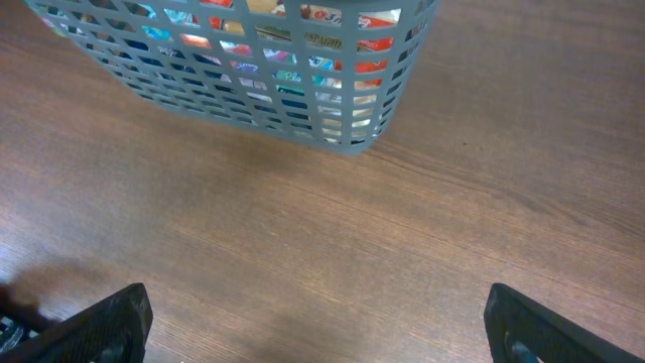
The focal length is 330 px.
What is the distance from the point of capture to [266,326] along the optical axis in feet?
1.152

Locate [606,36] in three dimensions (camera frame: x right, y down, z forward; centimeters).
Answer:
(41.5, -20.8, 47.0)

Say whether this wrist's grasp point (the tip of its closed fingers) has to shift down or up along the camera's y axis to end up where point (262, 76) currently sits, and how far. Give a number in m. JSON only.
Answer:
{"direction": "up", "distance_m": 0.125}

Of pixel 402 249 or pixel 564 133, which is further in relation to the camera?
pixel 564 133

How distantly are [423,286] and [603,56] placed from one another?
0.420 meters

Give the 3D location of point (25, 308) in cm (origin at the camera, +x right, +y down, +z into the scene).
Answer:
(-34.1, 14.8, 37.6)

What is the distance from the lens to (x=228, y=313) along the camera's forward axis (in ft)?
1.179

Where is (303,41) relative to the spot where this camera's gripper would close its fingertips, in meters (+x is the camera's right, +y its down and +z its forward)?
(-0.011, -0.129, 0.127)

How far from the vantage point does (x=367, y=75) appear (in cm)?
24.5

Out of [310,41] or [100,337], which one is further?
[310,41]

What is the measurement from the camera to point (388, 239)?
14.89 inches

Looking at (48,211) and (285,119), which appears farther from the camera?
(48,211)

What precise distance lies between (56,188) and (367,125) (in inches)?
16.49

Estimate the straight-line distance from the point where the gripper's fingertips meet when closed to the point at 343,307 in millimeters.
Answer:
279

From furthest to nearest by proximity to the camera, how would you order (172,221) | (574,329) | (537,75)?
(537,75) → (172,221) → (574,329)

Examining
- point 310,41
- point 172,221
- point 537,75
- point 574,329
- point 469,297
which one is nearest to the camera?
point 574,329

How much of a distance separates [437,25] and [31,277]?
0.645 metres

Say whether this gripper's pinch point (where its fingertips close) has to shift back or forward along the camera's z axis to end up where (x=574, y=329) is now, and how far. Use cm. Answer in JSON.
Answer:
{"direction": "back", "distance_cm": 2.7}

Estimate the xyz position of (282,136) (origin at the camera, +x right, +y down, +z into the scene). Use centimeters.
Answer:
(-4.8, -5.7, 42.9)

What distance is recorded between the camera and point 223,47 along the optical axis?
26.1cm

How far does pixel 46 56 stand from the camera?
531 millimetres

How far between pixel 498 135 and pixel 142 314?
442 mm

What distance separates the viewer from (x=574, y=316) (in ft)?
1.096

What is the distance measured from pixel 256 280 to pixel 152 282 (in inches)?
4.82

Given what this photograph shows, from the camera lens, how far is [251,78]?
0.962 feet

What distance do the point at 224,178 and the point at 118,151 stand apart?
16.2 centimetres

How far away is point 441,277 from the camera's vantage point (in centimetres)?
35.8
